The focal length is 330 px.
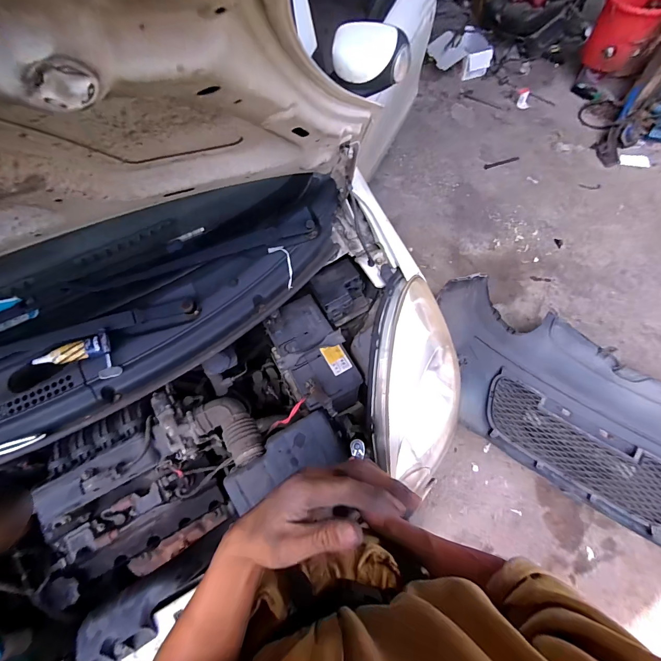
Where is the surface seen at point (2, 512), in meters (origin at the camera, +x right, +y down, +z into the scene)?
(-0.774, 0.431, 0.791)

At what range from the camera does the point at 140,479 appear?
736 mm

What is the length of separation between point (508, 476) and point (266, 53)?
1.622 m

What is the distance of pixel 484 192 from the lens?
7.316 feet

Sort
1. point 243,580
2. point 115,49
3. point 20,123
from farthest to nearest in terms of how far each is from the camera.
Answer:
point 243,580, point 20,123, point 115,49

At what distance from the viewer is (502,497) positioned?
1.366 meters

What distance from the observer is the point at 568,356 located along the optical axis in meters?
1.479

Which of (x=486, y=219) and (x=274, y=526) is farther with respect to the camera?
(x=486, y=219)

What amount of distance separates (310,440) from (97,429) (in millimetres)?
460

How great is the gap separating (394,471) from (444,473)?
91.3 centimetres

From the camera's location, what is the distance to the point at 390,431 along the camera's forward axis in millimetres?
633

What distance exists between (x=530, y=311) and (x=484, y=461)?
34.66 inches

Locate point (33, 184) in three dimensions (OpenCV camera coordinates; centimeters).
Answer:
(-24.1, -11.9, 27.2)

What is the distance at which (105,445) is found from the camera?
70.2cm

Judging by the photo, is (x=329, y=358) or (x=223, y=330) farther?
(x=329, y=358)

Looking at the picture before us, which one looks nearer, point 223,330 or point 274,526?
point 274,526

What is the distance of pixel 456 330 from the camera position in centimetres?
144.6

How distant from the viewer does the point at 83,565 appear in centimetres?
69.6

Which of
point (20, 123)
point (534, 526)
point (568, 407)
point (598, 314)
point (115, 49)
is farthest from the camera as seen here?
point (598, 314)

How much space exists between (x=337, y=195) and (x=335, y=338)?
318 mm

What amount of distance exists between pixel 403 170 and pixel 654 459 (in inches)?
82.17

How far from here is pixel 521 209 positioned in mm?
2146

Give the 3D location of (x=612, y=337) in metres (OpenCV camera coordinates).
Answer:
(1.452, 0.036, 1.725)
